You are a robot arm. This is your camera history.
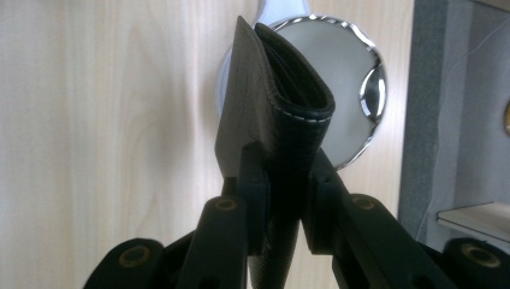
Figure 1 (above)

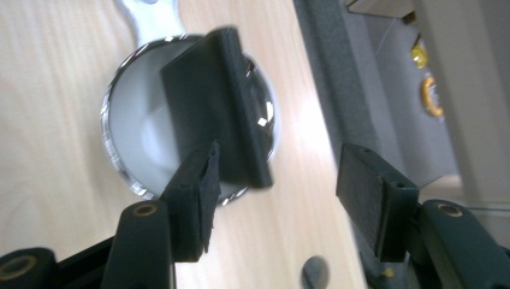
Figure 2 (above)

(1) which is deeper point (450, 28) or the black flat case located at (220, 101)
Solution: point (450, 28)
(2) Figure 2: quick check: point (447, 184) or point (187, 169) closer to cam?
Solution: point (187, 169)
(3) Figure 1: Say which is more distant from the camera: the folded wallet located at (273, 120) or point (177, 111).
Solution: point (177, 111)
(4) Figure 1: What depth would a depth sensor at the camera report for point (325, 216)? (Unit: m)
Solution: 0.077 meters
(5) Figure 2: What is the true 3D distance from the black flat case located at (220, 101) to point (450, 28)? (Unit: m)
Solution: 1.468 meters
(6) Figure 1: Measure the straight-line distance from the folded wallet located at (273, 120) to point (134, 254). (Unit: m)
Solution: 0.049 meters
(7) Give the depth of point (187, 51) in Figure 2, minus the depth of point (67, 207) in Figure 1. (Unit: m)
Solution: -0.054 meters
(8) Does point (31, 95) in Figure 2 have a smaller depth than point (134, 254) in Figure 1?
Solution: no
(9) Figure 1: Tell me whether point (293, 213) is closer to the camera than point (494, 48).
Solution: yes
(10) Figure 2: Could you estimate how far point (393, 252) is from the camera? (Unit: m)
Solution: 0.074 meters
